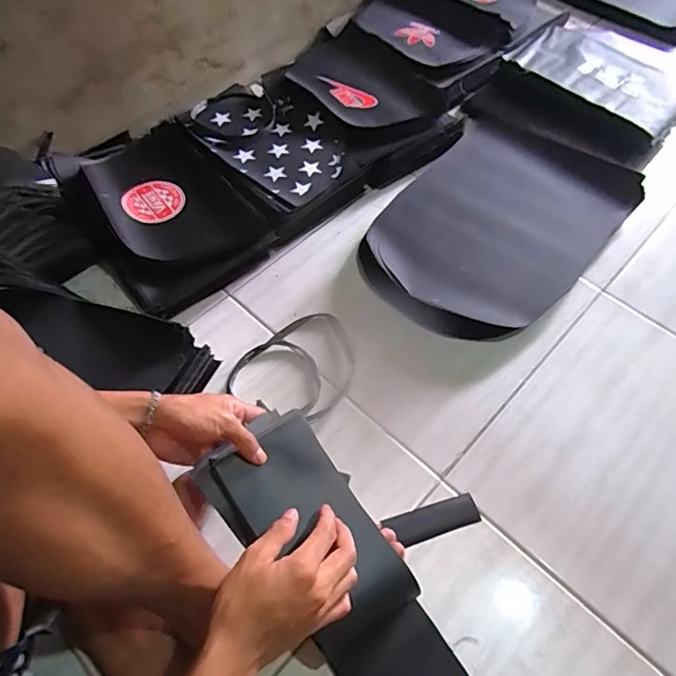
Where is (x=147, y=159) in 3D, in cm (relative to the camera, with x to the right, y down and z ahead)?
(-31.7, -29.6, 83.0)

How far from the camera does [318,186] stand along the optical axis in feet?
2.635

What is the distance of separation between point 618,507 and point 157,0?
0.980 metres

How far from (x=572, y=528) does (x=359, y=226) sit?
0.524 meters

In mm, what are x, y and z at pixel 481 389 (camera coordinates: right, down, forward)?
(191, 69, 664)

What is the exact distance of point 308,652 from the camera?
19.89 inches

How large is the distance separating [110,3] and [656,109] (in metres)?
0.908

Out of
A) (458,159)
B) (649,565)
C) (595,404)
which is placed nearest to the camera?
(649,565)

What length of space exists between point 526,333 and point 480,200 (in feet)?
0.755

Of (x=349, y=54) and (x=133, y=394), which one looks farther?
(x=349, y=54)

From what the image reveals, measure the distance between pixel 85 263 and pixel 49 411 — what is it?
62.0 centimetres

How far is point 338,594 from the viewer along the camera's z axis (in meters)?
0.425

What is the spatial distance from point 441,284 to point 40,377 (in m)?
0.586

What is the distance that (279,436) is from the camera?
51.2cm

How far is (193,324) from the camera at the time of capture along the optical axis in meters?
0.713

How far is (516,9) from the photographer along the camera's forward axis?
1081mm

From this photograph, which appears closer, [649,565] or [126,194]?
[649,565]

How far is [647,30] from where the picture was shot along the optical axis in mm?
1112

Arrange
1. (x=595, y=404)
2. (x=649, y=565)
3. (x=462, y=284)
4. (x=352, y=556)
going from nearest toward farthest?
(x=352, y=556)
(x=649, y=565)
(x=595, y=404)
(x=462, y=284)

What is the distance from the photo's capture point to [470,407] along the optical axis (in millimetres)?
651

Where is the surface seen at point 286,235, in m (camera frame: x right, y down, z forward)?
(-0.080, -0.158, 0.771)

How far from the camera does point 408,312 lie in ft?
2.348

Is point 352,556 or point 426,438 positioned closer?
point 352,556
